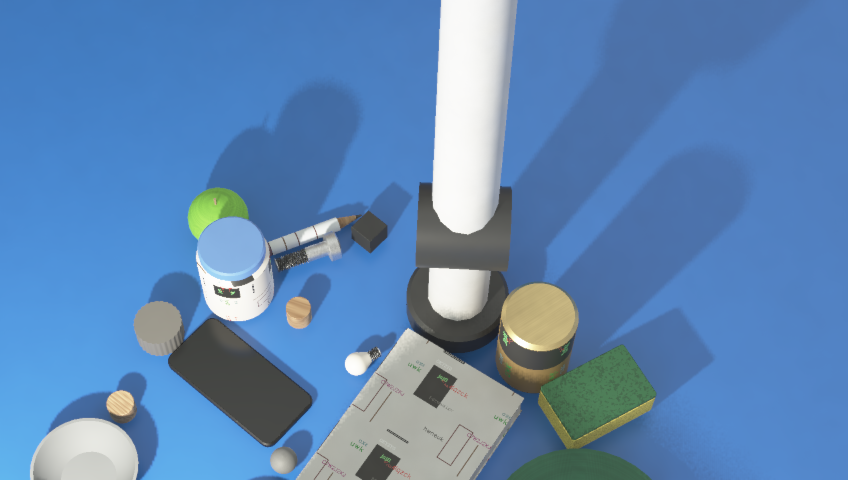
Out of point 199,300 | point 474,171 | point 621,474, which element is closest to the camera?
point 474,171

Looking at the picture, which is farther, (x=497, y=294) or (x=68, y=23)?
(x=68, y=23)

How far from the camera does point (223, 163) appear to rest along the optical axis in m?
1.746

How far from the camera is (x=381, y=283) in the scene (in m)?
1.680

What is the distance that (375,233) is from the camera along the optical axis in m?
1.677

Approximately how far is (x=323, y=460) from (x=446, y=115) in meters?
0.384

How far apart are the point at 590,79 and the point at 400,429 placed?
48.2 cm

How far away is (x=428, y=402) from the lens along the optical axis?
5.193 ft

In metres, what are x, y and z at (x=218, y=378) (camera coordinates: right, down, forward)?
(-0.205, 0.138, 1.617)

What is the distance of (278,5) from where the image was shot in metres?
1.847

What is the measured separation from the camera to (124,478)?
61.50 inches

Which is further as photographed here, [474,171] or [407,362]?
[407,362]

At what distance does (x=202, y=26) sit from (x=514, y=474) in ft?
2.095

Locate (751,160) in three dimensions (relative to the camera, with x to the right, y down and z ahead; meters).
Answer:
(0.356, -0.087, 1.759)

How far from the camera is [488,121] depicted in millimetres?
1366

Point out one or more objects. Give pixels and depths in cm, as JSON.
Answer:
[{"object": "bolt", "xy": [312, 253], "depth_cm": 167.1}, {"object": "can", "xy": [535, 335], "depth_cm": 153.3}]

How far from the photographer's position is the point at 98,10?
1840mm

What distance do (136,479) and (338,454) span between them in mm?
200
